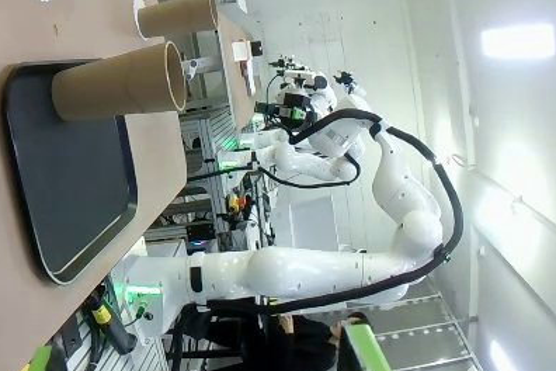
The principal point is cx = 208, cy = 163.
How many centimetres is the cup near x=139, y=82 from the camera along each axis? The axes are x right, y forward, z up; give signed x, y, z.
(-7.9, 58.0, 9.3)
